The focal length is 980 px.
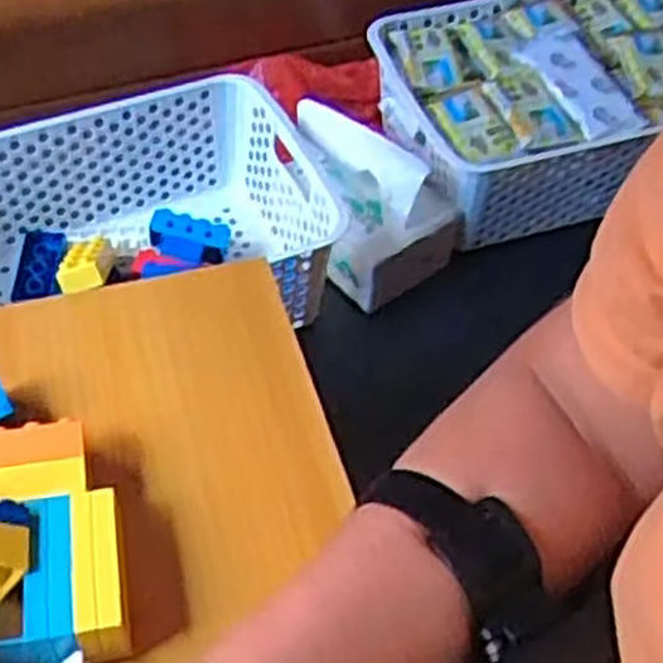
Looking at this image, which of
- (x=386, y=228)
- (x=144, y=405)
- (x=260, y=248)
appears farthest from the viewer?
(x=260, y=248)

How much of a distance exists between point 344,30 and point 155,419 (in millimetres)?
537

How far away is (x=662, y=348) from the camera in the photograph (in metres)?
0.364

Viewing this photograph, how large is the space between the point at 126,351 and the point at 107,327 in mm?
19

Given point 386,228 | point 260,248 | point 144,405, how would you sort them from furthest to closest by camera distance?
point 260,248 > point 386,228 > point 144,405

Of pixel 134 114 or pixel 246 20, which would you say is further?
pixel 246 20

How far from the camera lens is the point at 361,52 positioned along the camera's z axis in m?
0.938

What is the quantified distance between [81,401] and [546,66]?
0.512 meters

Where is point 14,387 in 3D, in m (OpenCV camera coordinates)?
(-0.166, 0.029, 0.511)

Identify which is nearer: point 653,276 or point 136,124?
point 653,276

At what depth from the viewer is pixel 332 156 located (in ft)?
2.638

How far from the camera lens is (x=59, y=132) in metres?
0.771

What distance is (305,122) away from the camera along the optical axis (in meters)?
0.798

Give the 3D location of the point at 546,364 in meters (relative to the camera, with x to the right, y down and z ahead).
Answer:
(0.097, 0.015, 0.455)

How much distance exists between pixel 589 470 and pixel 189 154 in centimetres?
51.5

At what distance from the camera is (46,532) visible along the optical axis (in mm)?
427

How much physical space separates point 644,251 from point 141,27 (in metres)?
0.598

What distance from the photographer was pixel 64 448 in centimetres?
45.4

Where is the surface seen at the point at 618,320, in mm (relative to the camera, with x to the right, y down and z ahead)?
(108, -4, 379)

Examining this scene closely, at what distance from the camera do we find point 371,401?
882mm

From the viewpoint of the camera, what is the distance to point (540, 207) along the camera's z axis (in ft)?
2.713

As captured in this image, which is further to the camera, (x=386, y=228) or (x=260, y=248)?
(x=260, y=248)

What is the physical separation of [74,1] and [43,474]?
0.508 metres
